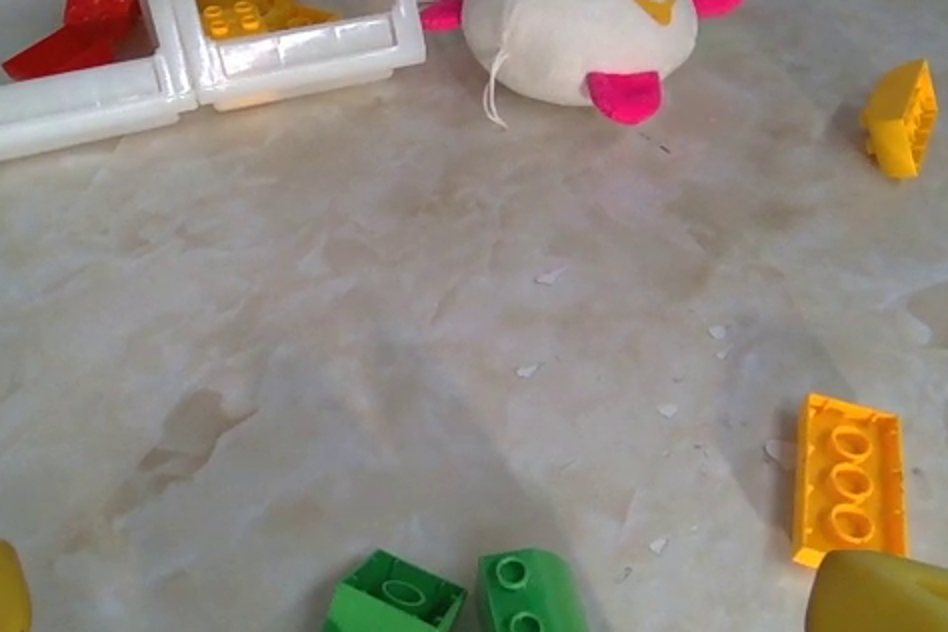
The small orange plastic brick at column 849, row 489 would vanish from the frame earliest under a pan in which direction, left or right? Left.
When swapping the orange lego at column 901, row 113 and the green brick at column 391, row 619, which object travels toward the right of the frame: the orange lego at column 901, row 113 or the green brick at column 391, row 619? The green brick.
If the image were rotated a full 360 degrees, which side would the small orange plastic brick at column 849, row 489 be on, right or left? Right.
If a robot that mixes up left and right were told to grab the one on the left in this view, which of the green brick at column 391, row 619 or the orange lego at column 901, row 113 would it grab? The orange lego.
